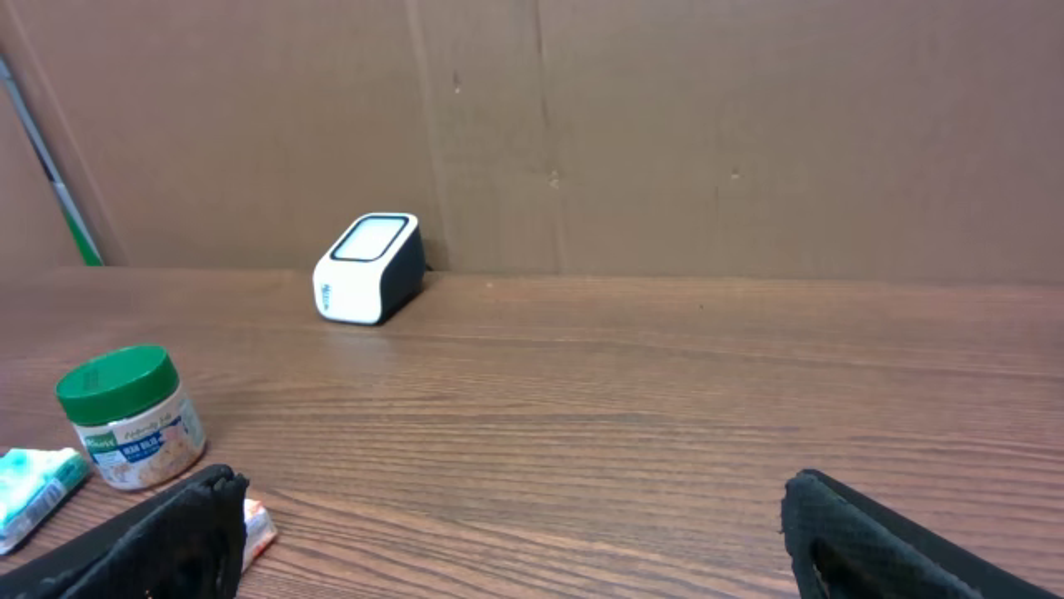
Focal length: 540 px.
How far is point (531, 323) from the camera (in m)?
0.548
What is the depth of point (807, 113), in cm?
50.7
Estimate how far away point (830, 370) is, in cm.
42.5
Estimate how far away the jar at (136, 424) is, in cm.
38.5
